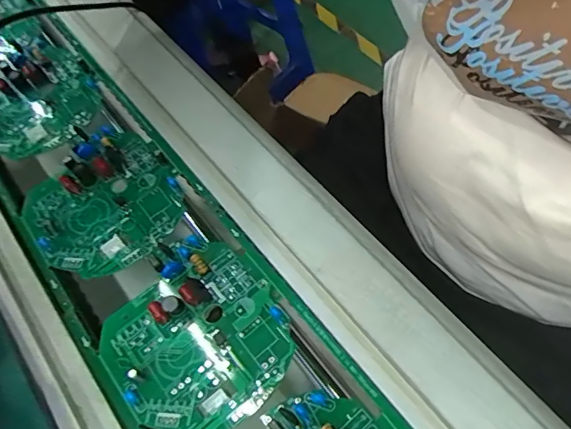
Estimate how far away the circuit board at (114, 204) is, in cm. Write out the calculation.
Edge pixels: (38, 248), (170, 165)
Real size: about 8.8 cm
Size in the image = sqrt((170 - 38)^2 + (248 - 165)^2) = 156 px
Focal length: about 470 px
Depth = focal length * real size / size in the image = 470 * 8.8 / 156 = 26.5 cm
